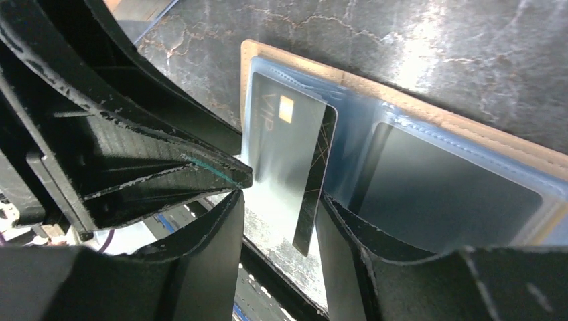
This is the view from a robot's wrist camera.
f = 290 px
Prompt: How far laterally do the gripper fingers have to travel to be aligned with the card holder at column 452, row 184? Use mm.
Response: Estimate: 61 mm right.

